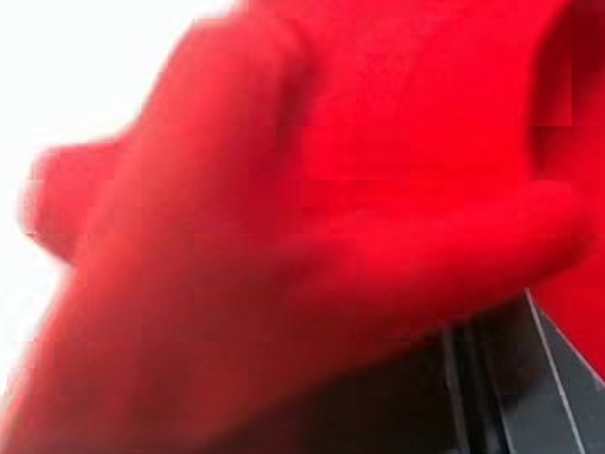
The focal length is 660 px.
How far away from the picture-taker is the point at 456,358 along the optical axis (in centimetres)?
6.4

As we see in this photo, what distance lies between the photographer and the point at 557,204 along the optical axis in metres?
0.066

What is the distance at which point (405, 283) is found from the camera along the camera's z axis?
0.062 metres

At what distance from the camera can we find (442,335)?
65 millimetres

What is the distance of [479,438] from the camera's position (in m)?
0.060

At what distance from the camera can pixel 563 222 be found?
65mm

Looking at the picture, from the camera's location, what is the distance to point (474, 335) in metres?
0.065

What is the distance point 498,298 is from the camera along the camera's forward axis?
0.065 metres

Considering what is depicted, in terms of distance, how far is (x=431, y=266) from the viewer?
0.063 meters
